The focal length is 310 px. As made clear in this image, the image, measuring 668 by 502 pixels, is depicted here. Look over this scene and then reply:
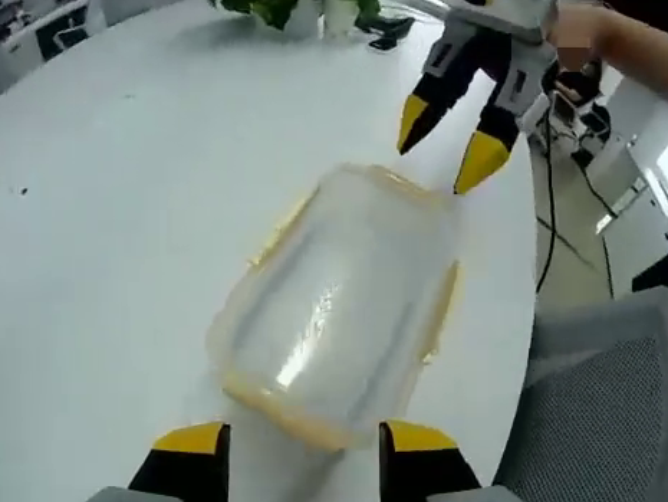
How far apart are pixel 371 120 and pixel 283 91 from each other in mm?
132

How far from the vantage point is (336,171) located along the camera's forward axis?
32.0 centimetres

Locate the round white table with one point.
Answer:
(55, 222)

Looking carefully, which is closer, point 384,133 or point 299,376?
point 299,376

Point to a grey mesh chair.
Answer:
[594, 416]

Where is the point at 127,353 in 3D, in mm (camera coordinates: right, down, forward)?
(-153, 72, 178)

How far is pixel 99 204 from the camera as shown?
0.237m

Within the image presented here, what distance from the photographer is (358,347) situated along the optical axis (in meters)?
0.224

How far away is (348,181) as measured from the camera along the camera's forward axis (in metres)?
0.315

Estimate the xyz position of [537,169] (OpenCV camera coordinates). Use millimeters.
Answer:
(1798, -766, 2184)

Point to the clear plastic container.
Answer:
(335,294)

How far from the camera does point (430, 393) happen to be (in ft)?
0.707

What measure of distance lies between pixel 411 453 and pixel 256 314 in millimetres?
166

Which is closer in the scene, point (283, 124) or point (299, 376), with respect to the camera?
point (299, 376)

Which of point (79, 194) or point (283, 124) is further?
point (283, 124)

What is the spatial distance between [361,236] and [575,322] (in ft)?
0.840

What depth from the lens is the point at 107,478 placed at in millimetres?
122

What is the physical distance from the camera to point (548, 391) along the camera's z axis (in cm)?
23.9

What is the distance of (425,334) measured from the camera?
0.796 ft

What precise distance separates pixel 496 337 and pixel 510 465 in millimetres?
137
